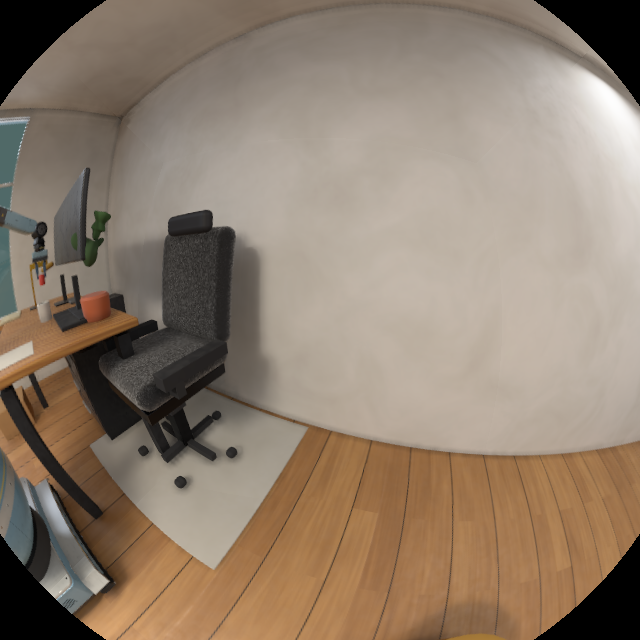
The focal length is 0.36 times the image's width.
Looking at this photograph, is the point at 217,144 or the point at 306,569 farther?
the point at 217,144

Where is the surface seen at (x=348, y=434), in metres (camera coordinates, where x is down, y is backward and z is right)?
(0.666, -1.231, 0.166)

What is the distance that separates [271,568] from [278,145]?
1.790 m

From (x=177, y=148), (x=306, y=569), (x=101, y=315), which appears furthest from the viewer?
(x=177, y=148)

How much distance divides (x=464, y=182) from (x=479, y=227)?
192 millimetres

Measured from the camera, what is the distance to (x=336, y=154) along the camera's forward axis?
2.688 ft

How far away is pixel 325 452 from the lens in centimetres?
110.1

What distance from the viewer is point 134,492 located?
2.030ft

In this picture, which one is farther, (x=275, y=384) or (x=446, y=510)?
(x=275, y=384)

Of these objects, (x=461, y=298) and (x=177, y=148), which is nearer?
(x=461, y=298)

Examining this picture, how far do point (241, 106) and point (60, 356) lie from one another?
1438 millimetres

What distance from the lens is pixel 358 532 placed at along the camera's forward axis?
65.7 cm

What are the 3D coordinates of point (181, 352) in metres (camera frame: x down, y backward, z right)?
(0.130, -0.811, -0.556)

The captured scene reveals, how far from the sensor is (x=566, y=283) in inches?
23.95

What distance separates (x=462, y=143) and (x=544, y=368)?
109.9 centimetres

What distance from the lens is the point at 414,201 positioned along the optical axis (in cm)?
78.4

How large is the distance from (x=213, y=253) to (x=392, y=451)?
4.332ft

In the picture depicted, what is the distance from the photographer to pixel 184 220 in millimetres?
821

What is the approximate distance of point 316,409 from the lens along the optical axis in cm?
124.9

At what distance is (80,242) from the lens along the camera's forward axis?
0.480m

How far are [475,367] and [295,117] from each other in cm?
144.7

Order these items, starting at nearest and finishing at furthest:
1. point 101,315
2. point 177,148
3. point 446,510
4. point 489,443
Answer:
point 101,315, point 446,510, point 489,443, point 177,148

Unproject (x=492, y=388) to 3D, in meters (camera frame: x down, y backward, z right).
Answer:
(0.332, -0.873, 0.835)
